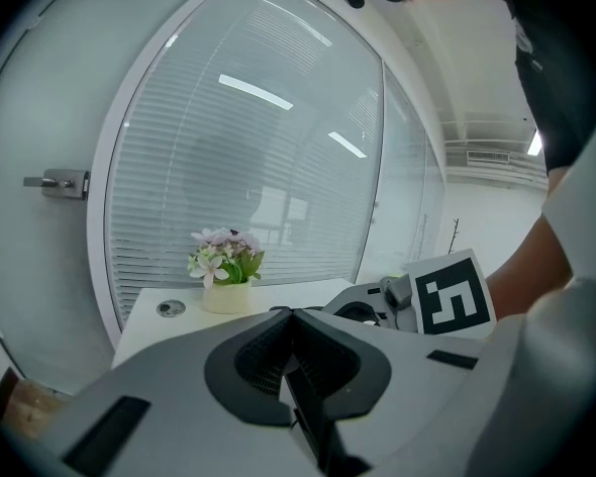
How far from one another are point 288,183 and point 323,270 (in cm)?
40.7

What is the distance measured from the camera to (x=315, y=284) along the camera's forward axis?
609 millimetres

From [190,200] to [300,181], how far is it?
355 millimetres

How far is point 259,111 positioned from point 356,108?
0.515 metres

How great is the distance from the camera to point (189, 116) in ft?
0.924

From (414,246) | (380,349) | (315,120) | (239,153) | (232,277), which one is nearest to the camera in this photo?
(380,349)

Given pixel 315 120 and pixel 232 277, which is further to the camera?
pixel 315 120

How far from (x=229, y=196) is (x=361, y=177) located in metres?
0.606

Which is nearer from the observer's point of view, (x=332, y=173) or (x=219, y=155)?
(x=219, y=155)

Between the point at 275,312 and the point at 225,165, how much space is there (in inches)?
16.40

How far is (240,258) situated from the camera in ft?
1.153

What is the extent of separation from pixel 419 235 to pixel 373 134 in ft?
4.366

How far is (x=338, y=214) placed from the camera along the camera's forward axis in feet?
2.152

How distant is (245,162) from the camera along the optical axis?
40.3cm

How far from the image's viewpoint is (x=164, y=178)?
0.293m

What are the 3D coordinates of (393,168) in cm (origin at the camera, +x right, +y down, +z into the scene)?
(62.1, -45.2, 85.3)

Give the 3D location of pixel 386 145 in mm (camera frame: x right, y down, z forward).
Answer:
(536, -559, 765)

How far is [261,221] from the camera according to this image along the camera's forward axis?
18.62 inches

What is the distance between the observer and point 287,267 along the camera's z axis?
566 mm

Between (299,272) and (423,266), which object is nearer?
(423,266)

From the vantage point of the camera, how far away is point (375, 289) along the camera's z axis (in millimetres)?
166

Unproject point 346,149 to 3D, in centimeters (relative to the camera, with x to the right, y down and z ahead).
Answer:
(21.9, -39.4, 60.4)

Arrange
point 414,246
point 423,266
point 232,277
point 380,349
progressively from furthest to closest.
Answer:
point 414,246 → point 232,277 → point 423,266 → point 380,349
